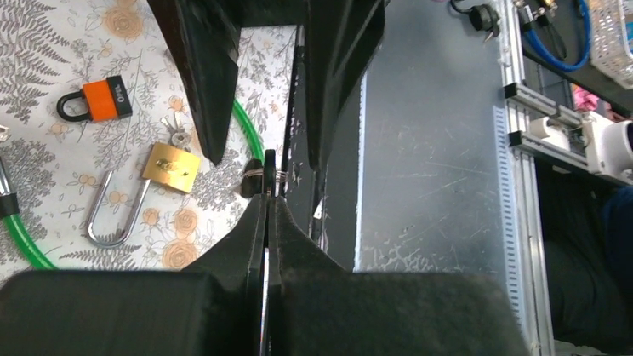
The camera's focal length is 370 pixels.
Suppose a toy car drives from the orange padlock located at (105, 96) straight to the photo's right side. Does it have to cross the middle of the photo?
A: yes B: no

A

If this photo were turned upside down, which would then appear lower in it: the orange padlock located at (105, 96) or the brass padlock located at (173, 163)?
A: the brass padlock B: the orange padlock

B

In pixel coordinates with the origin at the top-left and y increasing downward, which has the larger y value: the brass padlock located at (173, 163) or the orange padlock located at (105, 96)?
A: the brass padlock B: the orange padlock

A

